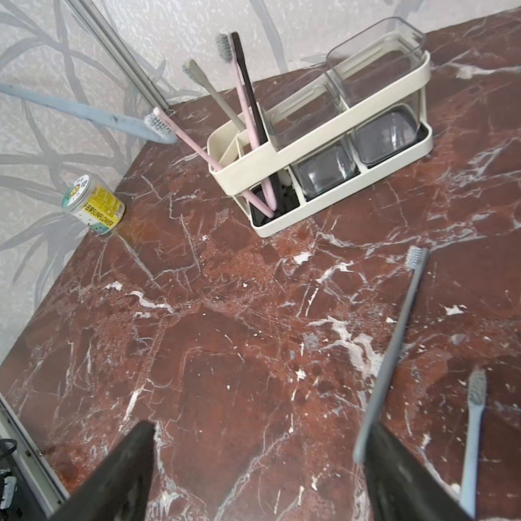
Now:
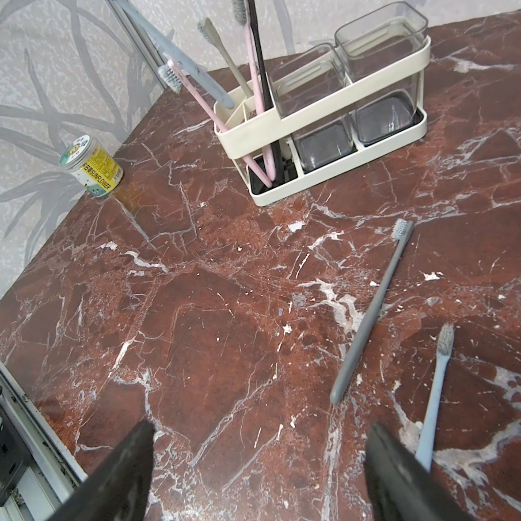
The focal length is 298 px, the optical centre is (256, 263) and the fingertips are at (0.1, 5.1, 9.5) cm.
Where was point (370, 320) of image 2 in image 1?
[391, 363]
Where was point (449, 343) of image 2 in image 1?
[482, 391]
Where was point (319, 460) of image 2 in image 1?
out of view
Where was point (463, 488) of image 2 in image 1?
out of view
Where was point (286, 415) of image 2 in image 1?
[306, 475]
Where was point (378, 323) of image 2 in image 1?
[399, 366]
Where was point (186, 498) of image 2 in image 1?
out of view
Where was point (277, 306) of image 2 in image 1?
[288, 348]
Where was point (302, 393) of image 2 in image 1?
[322, 449]
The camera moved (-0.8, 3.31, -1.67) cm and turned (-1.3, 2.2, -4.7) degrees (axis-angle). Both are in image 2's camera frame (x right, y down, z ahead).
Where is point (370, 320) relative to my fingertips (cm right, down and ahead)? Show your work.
Match in image 1: (391, 363)
Lens distortion: small
Corrected for the turn = (391, 363) rotated by (1.3, -2.2, 4.7) degrees = (368, 364)
Disparity in y = 364 - 320 = 44 px
Pixels from centre = 364 - 263 = 101 px
Depth = (focal length * move down - pixels from centre * move ahead) / disparity = (298 * 3.31 - 101 * (-1.67)) / 44 = (986.38 - (-168.67)) / 44 = 1155.05 / 44 = 26.3 cm
Right of the camera ≈ 10.2 cm
Down from the camera ≈ 4.7 cm
From the fingertips = (right, down, depth) - fingertips = (10.2, 4.7, 26.3) - (0.1, 5.1, 9.5) = (10.1, -0.4, 16.8) cm
Would the fingertips close on that exact spot? no
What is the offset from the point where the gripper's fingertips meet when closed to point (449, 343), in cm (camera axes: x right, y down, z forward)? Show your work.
Match in image 1: (482, 391)
Lens distortion: small
Corrected for the turn = (482, 391) rotated by (1.3, -2.2, 4.7) degrees = (452, 397)
Disparity in y = 397 - 343 = 54 px
Pixels from centre = 397 - 263 = 134 px
Depth = (focal length * move down - pixels from centre * move ahead) / disparity = (298 * 3.31 - 134 * (-1.67)) / 54 = (986.38 - (-223.78)) / 54 = 1210.16 / 54 = 22.4 cm
Right of the camera ≈ 14.6 cm
Down from the camera ≈ 5.6 cm
From the fingertips = (right, down, depth) - fingertips = (14.6, 5.6, 22.4) - (0.1, 5.1, 9.5) = (14.5, 0.5, 12.9) cm
Would the fingertips close on that exact spot? no
